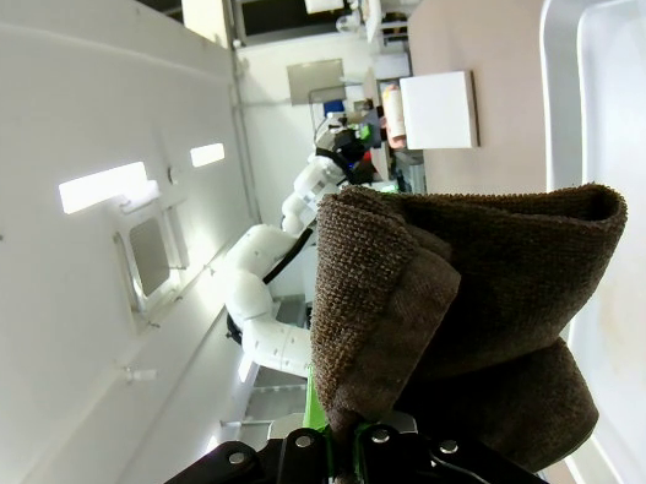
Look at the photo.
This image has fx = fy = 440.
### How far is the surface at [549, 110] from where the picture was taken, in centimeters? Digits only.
29.8

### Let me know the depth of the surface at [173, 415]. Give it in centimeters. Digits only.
319.3

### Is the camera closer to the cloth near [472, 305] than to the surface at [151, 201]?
yes

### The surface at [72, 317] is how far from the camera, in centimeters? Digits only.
224.0

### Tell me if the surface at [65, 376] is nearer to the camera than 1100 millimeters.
no

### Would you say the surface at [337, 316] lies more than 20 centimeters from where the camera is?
no

